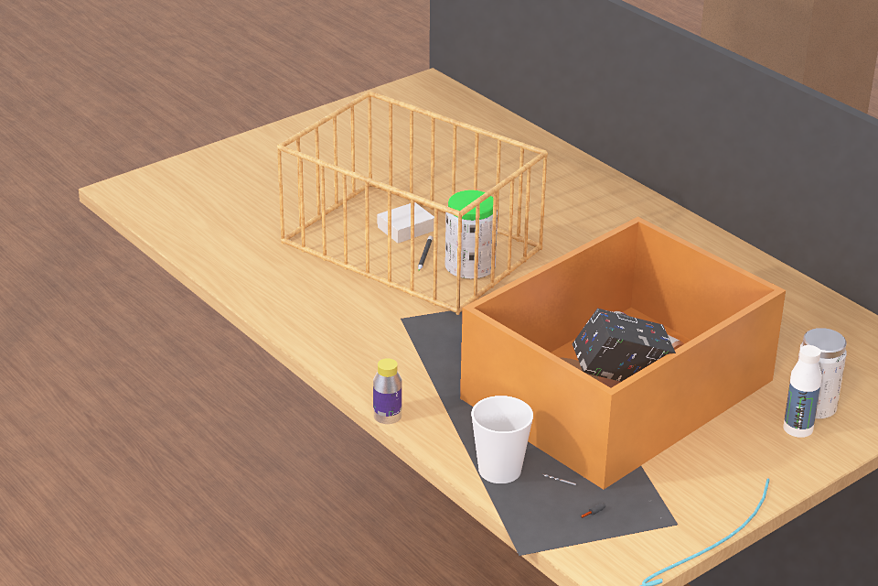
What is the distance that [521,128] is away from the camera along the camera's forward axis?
346.9 centimetres

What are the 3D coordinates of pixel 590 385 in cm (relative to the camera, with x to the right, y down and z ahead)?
(21.4, 13.0, 246.3)

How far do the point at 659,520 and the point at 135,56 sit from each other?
361.6 centimetres

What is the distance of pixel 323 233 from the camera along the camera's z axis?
3.01 meters

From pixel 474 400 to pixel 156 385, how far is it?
1.64 m

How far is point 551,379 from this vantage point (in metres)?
2.52

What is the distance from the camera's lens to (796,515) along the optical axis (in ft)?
8.28

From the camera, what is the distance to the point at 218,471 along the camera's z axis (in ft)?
12.76

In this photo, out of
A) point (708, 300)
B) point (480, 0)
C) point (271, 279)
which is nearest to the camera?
point (708, 300)

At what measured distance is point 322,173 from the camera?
2.95 metres

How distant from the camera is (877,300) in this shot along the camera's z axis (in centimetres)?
291.3

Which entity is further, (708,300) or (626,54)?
(626,54)

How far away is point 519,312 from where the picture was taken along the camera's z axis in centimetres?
270.5

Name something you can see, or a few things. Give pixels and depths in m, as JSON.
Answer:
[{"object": "box", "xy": [619, 345], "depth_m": 2.488}]

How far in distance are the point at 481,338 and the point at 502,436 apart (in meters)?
0.19

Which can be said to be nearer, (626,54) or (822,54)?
(626,54)

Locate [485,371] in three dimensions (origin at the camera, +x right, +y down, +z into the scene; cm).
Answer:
(7.0, 11.8, 263.6)

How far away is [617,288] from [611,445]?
44.6 cm
